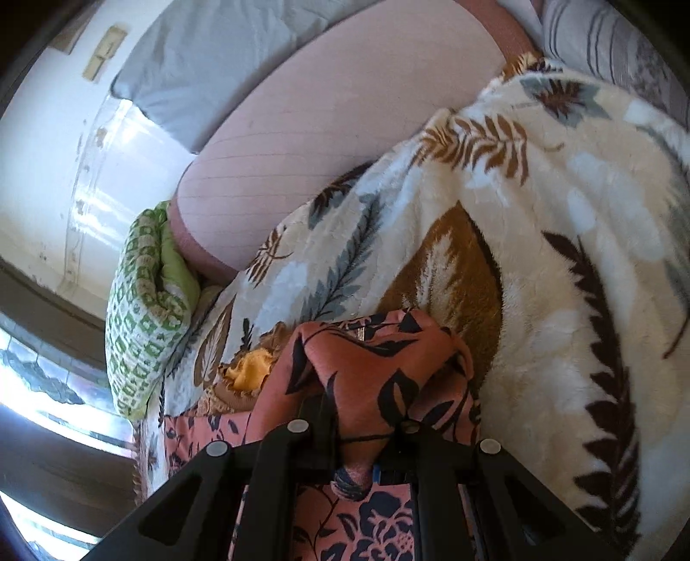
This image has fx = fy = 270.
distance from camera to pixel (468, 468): 6 cm
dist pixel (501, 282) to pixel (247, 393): 27 cm
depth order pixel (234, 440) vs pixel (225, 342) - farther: pixel (225, 342)
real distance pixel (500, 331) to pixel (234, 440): 26 cm
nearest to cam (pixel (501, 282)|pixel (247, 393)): pixel (501, 282)
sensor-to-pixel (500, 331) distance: 16 cm
